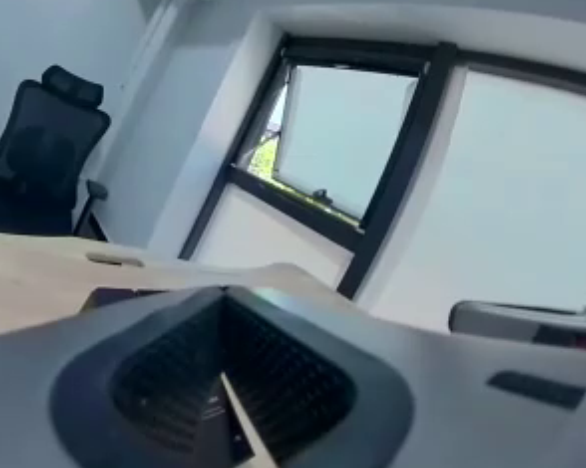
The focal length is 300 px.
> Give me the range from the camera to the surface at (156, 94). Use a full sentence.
The photo places the surface at (156, 94) at a depth of 166.9 cm.
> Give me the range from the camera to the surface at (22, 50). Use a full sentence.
The photo places the surface at (22, 50) at a depth of 113.4 cm.
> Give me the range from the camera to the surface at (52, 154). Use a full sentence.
The photo places the surface at (52, 154) at a depth of 106.9 cm.
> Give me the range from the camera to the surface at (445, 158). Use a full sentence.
The photo places the surface at (445, 158) at a depth of 114.5 cm.
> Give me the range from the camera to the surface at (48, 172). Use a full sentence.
The photo places the surface at (48, 172) at a depth of 106.8 cm.
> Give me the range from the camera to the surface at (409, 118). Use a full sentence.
The photo places the surface at (409, 118) at a depth of 113.3 cm.
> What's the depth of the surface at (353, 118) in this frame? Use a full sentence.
The surface at (353, 118) lies at roughly 147.0 cm from the camera.
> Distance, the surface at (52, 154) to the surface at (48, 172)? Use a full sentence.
Going straight from the surface at (52, 154) to the surface at (48, 172) covers 8.9 cm.
